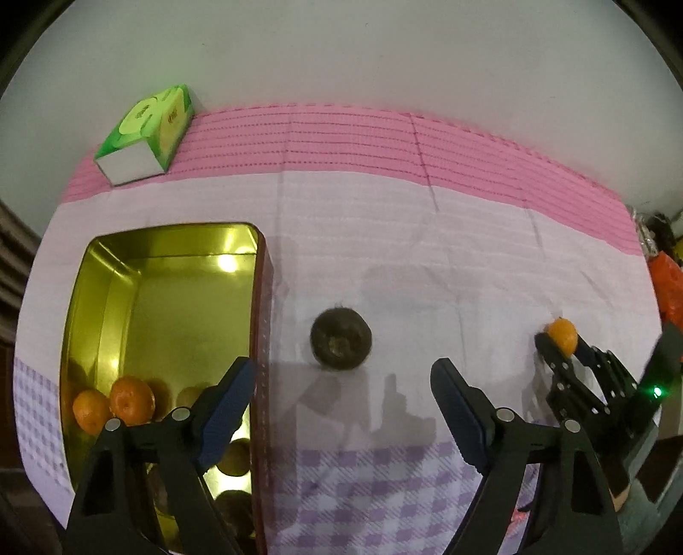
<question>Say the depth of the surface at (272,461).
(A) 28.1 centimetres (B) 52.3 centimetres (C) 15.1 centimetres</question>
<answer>C</answer>
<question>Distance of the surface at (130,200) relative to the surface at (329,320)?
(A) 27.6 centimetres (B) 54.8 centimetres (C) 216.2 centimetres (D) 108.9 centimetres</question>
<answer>A</answer>
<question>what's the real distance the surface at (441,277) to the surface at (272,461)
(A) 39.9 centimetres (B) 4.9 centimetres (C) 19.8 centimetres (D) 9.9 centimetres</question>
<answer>C</answer>
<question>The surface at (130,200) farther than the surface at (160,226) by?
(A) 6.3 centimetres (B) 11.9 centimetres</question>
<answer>A</answer>
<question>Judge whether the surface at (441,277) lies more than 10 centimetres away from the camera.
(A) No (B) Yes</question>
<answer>B</answer>
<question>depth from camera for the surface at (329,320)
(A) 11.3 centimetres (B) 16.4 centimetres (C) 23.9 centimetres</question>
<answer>B</answer>
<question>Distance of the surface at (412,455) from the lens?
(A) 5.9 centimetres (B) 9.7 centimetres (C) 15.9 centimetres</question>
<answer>C</answer>
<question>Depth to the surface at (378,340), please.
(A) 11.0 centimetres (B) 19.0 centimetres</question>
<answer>B</answer>
